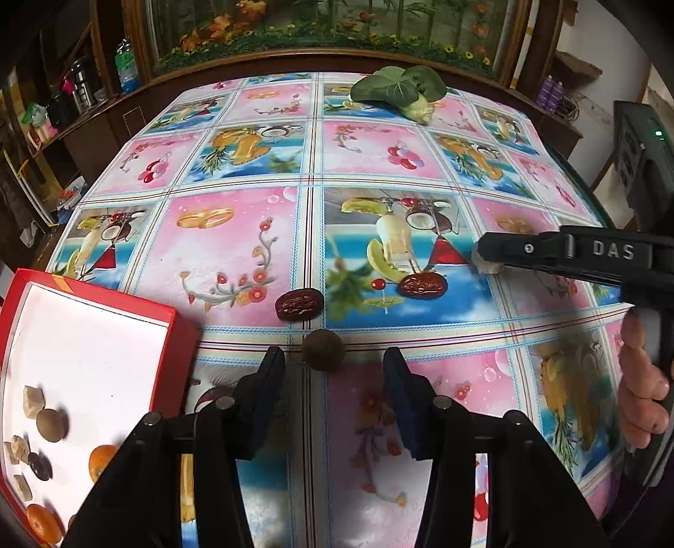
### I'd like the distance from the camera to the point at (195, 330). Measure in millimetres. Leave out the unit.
131

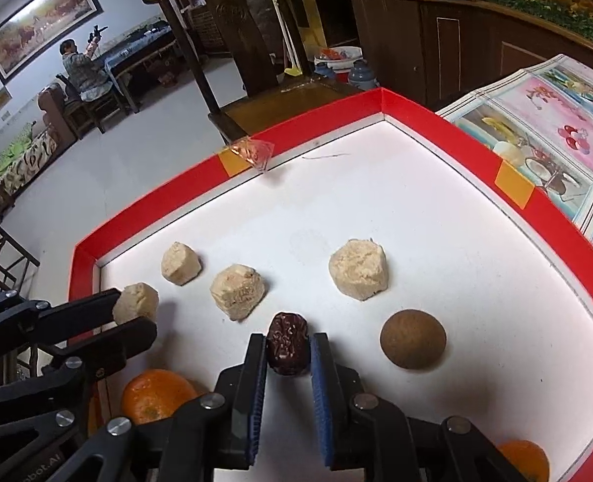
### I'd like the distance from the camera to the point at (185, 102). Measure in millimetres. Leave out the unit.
2637

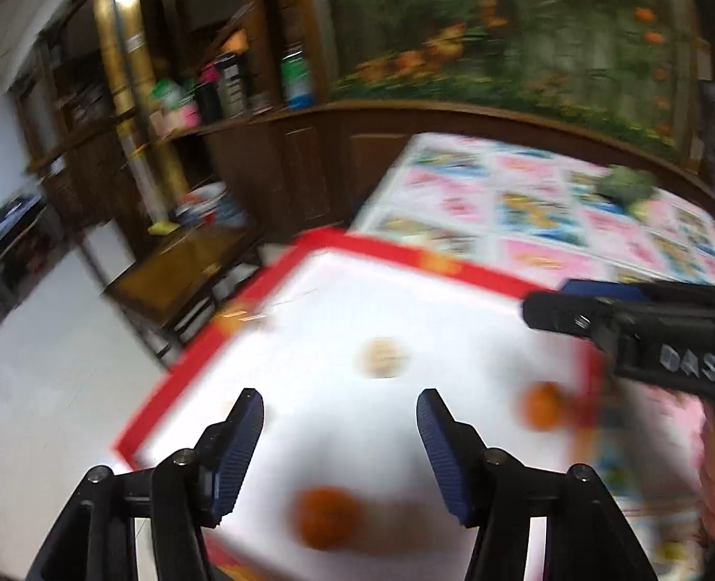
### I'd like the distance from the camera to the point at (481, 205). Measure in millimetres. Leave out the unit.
404

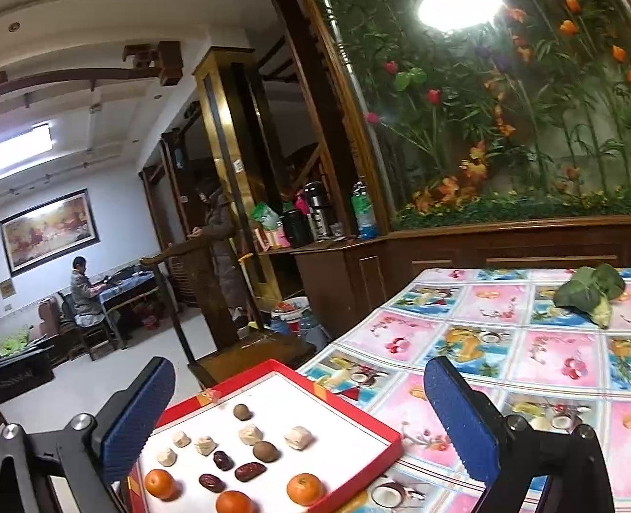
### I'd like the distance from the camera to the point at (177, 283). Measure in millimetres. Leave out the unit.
4356

